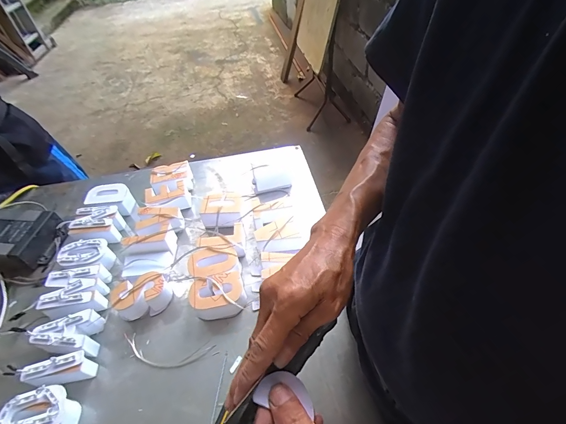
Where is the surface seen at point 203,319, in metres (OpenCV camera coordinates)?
(-0.130, 0.177, 0.505)

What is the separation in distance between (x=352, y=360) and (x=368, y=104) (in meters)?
1.908

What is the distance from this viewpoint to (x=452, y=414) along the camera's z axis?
10.31 inches

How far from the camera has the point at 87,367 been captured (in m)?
0.442

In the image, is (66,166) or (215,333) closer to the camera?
(215,333)

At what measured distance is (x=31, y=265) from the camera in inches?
23.26

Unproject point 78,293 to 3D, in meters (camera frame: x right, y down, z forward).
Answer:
(-0.336, 0.133, 0.502)

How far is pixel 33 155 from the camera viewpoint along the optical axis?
0.758 meters

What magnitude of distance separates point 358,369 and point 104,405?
0.368 meters

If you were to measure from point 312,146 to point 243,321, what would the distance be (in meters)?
1.670

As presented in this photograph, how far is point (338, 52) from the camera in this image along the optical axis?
210.9cm

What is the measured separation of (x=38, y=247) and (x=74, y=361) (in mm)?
281

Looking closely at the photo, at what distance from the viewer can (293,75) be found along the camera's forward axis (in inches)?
107.47

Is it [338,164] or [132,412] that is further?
[338,164]

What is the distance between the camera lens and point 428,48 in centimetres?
26.0

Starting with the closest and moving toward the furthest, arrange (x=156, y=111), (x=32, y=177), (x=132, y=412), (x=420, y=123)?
1. (x=420, y=123)
2. (x=132, y=412)
3. (x=32, y=177)
4. (x=156, y=111)

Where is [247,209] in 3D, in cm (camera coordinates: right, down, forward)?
(-6.9, -0.5, 60.2)

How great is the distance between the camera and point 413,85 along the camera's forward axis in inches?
10.90

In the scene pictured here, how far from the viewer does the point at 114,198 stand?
64.5 centimetres

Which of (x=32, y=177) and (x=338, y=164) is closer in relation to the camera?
(x=32, y=177)

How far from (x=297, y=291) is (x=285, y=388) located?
0.080m

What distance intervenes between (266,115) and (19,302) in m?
2.029

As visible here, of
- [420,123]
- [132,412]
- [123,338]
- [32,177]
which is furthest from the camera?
[32,177]
